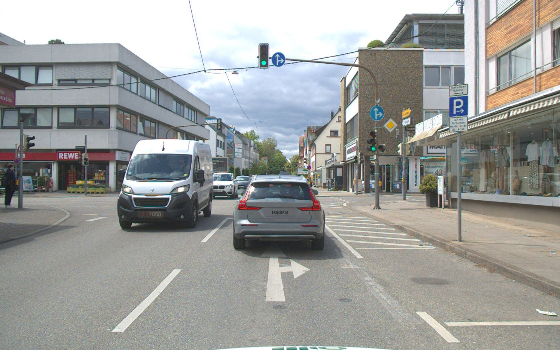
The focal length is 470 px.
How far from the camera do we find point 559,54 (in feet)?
50.5

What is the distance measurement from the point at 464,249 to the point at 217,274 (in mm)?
5103

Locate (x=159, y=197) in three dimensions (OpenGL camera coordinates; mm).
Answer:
(-3433, -645, -12889)

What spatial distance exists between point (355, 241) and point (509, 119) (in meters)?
5.74

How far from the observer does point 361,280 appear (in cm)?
695

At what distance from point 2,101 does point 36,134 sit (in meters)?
30.7

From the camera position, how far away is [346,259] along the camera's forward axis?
8.72 m

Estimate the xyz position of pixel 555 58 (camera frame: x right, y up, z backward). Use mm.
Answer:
(8907, 3572, -15493)

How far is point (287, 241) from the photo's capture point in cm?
899

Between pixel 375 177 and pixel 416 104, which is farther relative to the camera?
pixel 375 177

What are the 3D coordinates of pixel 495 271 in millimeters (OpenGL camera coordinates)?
(3428, -1532, -7635)

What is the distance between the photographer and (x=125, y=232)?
12.3 metres

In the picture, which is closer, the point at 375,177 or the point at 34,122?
the point at 375,177

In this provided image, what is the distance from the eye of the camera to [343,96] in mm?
46679

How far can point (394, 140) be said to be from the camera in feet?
121

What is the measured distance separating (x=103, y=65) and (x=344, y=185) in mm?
26330

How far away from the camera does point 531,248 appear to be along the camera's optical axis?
29.5ft

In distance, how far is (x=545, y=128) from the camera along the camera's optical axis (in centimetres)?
1479

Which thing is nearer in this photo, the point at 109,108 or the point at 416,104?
the point at 416,104

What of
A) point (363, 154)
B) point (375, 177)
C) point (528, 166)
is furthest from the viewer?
point (375, 177)

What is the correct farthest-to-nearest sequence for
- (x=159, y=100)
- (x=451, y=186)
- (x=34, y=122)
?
(x=159, y=100) → (x=34, y=122) → (x=451, y=186)

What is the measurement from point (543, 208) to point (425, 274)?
614 cm

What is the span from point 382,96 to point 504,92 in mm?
18540
